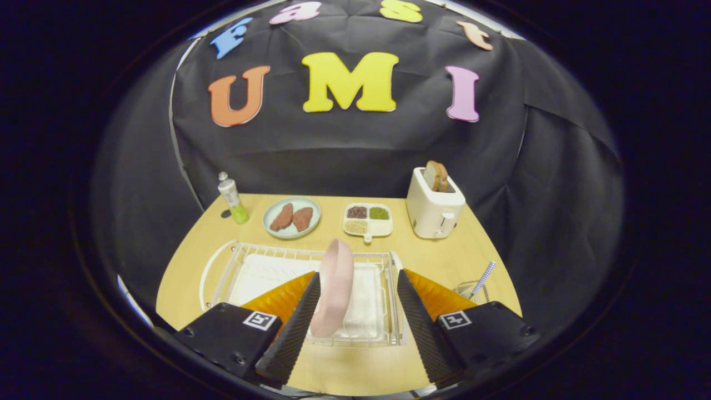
- The spot at (216,197) to the spot at (465,150), how far, in centimeters? Round it.
- My estimate is 129 centimetres.
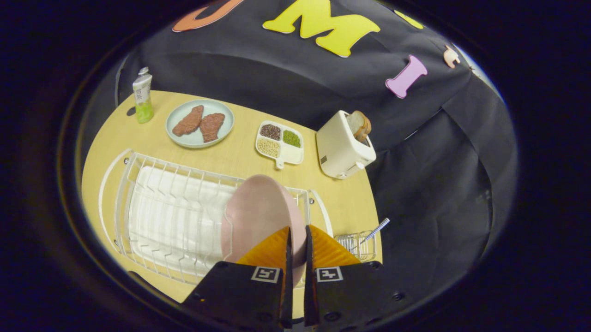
- The spot at (252,255) to the spot at (295,63), how far, in centimeters? Round it.
- My estimate is 59 centimetres.
